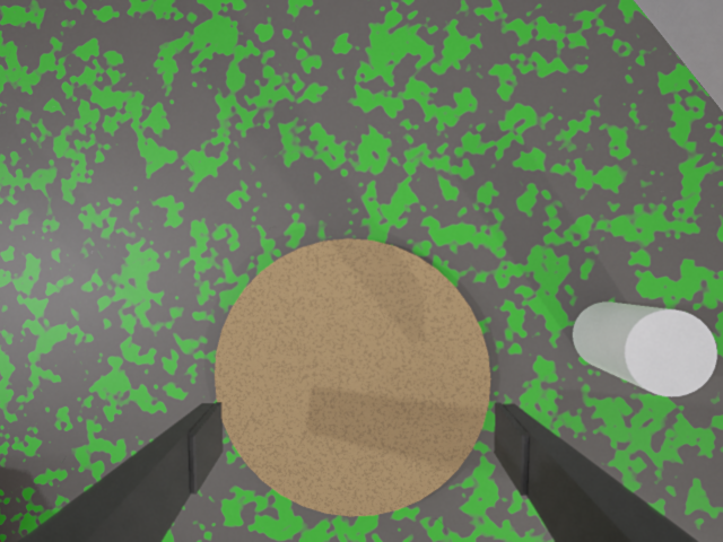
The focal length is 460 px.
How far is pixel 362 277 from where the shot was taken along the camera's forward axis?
165 millimetres

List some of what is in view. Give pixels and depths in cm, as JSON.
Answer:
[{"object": "coaster", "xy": [353, 377], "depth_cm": 16.4}, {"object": "cylinder", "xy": [647, 346], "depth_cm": 12.6}]

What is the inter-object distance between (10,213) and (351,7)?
15.6cm

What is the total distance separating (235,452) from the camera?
171 mm

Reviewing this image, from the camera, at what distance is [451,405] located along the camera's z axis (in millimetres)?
162

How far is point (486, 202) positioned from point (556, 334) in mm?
53

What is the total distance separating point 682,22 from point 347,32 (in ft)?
3.65

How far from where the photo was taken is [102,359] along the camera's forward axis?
0.18 meters

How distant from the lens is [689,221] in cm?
16.1

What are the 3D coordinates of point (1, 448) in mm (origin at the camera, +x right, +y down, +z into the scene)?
(-143, 71, 178)

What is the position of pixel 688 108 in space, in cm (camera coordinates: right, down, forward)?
(11.3, -5.6, 16.1)

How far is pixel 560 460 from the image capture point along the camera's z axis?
0.334ft

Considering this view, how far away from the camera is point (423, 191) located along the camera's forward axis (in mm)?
167

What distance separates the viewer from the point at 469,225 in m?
0.17

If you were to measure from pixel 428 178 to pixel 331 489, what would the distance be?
0.12 m
